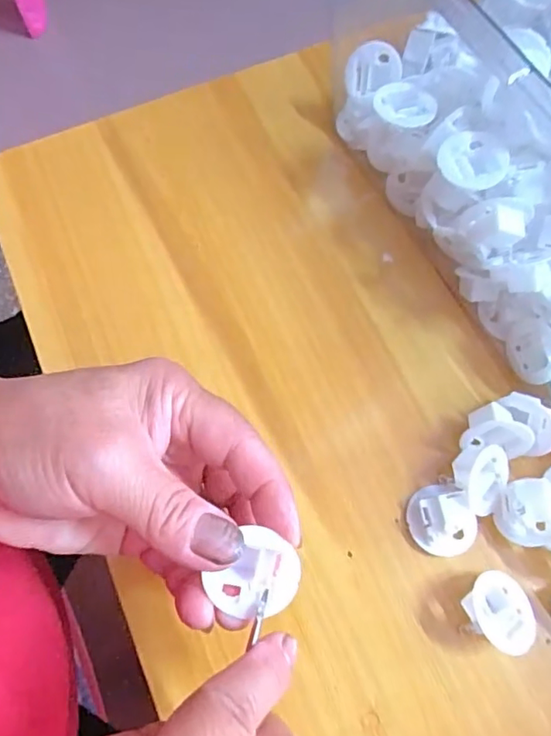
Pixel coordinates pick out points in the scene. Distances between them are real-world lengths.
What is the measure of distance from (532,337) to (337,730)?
205 millimetres

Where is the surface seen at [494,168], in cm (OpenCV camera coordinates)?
(10.4, -9.5, 26.3)

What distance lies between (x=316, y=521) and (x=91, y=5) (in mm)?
1184

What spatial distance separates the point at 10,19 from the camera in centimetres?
109.3

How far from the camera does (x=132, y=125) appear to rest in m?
0.348

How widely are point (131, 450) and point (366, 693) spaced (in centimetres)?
16.1

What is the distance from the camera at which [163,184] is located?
0.334 m

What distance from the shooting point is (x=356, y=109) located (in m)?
0.328

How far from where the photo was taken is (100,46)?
1.180 m

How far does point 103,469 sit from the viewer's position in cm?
17.2

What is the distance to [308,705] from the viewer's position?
9.60 inches

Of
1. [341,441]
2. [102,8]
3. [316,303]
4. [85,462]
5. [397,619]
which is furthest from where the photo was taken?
[102,8]

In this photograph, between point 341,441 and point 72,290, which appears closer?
point 341,441

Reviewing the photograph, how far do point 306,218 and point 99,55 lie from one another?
112.6 centimetres

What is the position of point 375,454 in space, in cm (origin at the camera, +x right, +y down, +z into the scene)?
(5.1, 4.4, 28.1)

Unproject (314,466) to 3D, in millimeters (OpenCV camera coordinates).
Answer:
(20, 49, 279)

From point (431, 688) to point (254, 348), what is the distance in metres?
0.184

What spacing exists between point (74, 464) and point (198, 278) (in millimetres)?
171

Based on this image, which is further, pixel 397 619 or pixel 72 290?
pixel 72 290

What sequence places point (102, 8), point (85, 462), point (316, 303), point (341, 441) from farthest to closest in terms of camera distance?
point (102, 8) > point (316, 303) > point (341, 441) > point (85, 462)

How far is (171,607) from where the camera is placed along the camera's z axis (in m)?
0.253

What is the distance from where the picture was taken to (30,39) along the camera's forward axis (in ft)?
3.622

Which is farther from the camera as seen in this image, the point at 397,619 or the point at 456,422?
the point at 456,422
